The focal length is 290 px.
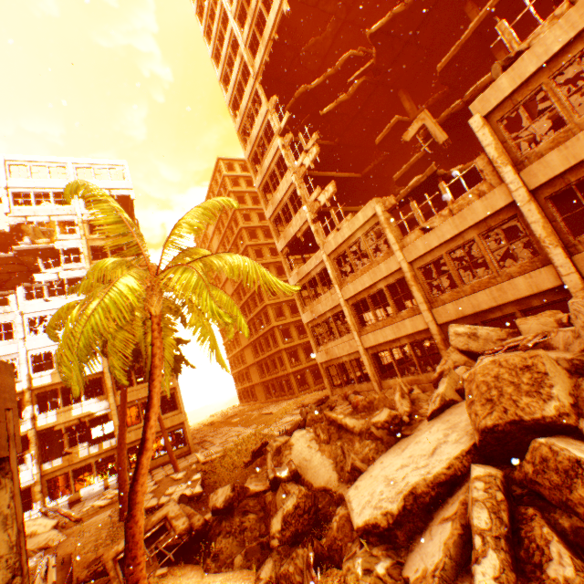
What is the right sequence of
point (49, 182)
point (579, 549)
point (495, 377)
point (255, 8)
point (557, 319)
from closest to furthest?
point (579, 549)
point (495, 377)
point (557, 319)
point (255, 8)
point (49, 182)

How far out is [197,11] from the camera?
29.2 meters

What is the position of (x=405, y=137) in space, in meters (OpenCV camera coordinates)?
(5.79, -7.88, 14.88)

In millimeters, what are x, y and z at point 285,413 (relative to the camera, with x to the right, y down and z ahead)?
(-539, 9602, 23016)

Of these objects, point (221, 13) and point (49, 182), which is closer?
point (221, 13)

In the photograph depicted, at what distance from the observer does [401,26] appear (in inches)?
620

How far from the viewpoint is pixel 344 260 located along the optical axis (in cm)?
2141

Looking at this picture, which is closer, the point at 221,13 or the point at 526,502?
the point at 526,502

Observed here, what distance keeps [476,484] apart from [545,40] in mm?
11586

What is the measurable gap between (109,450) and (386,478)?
953 inches

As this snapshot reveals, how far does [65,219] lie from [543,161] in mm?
34029

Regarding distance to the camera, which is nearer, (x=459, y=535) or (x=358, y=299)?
(x=459, y=535)

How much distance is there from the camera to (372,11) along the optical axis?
20391 mm

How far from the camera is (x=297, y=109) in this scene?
71.5 feet

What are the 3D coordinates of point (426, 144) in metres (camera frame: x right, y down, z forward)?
(6.60, -7.23, 14.32)

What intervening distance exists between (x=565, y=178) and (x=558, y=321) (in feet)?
13.8

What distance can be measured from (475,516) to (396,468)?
2.70 m

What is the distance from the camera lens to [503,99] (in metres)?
9.30

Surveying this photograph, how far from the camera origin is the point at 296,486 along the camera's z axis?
26.0 feet

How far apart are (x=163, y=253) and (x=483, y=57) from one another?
64.9 feet

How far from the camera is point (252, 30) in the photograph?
21.3 meters

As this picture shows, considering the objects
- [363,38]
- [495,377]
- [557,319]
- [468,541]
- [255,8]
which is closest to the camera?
[468,541]

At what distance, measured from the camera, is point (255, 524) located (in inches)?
305
